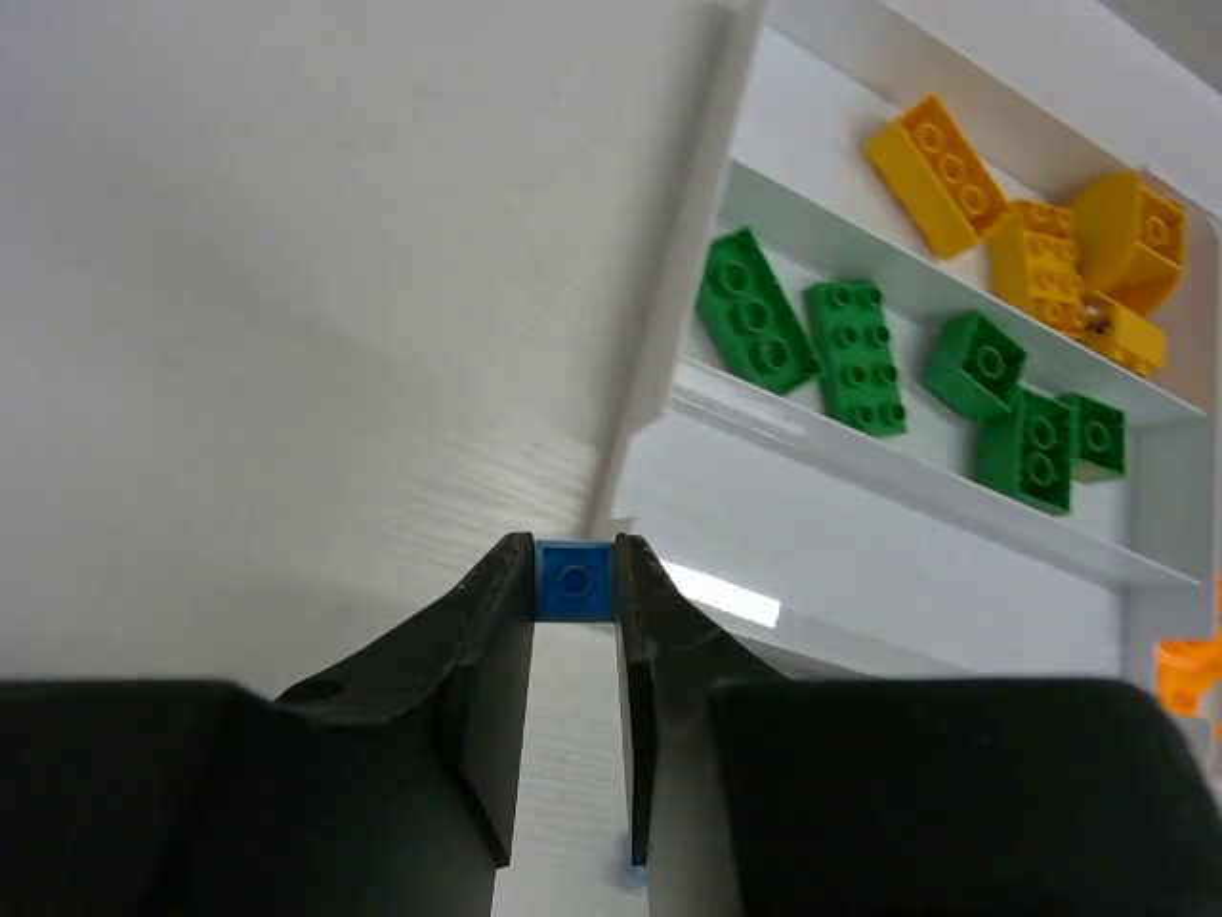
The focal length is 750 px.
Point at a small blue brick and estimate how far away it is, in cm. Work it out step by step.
Location: (575, 591)
Opposite edges: (574, 541), (574, 621)
Span in the image = 621 - 541 = 80 px
Physical span ≈ 1.5 cm
Distance from the camera = focal length * physical span / span in the image = 750 * 1.5 / 80 = 14.1 cm
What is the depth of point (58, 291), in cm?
20.4
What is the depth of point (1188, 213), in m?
0.35
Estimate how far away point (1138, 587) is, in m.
0.33
